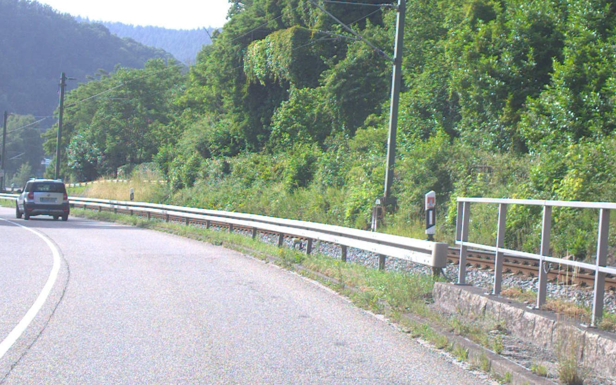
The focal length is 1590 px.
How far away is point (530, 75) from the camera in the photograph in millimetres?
47892

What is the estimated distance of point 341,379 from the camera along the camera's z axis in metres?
12.8

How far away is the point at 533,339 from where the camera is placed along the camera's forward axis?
15.3 meters

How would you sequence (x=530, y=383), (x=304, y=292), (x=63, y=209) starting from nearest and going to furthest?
(x=530, y=383) → (x=304, y=292) → (x=63, y=209)

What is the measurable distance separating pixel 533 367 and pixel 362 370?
1.48 m

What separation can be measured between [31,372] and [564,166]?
27115 mm

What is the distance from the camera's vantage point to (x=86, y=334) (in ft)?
54.1

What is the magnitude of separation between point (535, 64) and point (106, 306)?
99.3ft

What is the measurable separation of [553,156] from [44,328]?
29.5 m

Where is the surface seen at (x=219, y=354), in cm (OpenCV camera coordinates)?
(-82, 149, 1465)

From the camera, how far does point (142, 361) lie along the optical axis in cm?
1411

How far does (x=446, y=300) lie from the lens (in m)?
20.3

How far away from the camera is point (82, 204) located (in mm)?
62202

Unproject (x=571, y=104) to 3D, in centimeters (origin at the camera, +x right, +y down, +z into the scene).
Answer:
(734, -242, 4447)

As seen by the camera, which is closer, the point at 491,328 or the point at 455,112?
the point at 491,328

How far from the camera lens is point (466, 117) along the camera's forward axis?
55.1 m

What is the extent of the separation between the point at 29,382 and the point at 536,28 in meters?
37.6

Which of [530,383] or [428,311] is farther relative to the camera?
[428,311]

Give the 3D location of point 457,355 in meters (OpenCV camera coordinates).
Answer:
(1.40, 1.52, 14.91)

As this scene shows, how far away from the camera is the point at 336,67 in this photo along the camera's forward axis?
77015mm

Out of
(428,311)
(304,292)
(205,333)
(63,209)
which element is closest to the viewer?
(205,333)

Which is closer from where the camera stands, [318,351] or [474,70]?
[318,351]

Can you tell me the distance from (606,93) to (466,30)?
9851 mm
